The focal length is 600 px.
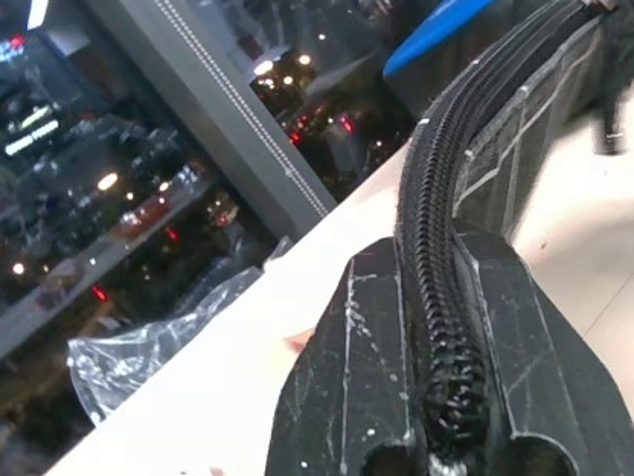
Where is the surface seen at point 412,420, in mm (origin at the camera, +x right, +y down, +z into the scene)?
(9, 17, 58)

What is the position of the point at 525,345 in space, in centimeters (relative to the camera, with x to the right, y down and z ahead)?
(2.3, 1.2, 6.4)

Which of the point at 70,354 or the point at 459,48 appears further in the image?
the point at 70,354

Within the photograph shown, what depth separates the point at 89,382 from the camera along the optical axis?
2.880 feet

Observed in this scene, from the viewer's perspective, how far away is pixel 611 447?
0.055 m

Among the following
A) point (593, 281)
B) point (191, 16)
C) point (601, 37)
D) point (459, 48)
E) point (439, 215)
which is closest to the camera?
point (439, 215)

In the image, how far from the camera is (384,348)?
65mm

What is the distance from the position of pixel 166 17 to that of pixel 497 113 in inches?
28.21

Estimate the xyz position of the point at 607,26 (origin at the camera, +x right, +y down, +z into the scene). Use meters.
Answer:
(0.065, -0.047, 0.128)

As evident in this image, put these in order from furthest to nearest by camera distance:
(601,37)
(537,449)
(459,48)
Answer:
(459,48) → (601,37) → (537,449)

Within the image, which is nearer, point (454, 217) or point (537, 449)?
point (537, 449)

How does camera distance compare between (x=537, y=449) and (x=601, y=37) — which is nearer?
(x=537, y=449)

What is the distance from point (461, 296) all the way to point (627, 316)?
0.708 feet

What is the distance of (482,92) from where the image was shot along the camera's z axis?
0.102 m

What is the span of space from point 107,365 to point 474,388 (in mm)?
922

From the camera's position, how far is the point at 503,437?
2.28 inches

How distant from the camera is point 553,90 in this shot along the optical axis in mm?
118

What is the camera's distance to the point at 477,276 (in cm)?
7.4

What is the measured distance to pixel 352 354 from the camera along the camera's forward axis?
0.066 meters

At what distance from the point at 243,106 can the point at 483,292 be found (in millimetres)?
808

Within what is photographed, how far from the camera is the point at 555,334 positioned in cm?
6.6

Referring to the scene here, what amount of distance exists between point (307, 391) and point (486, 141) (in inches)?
2.26
